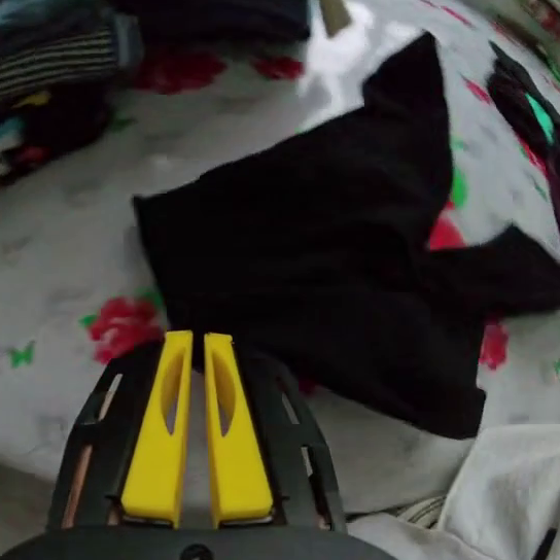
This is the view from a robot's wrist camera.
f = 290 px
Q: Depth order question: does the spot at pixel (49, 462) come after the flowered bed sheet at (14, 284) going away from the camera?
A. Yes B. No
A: B
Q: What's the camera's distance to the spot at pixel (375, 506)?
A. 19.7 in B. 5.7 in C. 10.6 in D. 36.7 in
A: C
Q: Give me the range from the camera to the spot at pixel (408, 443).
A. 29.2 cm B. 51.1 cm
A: A
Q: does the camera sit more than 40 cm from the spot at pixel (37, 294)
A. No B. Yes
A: A
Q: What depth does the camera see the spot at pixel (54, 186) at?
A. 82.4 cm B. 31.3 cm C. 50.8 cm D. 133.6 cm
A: B
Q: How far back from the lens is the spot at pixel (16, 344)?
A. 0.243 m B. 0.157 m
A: A
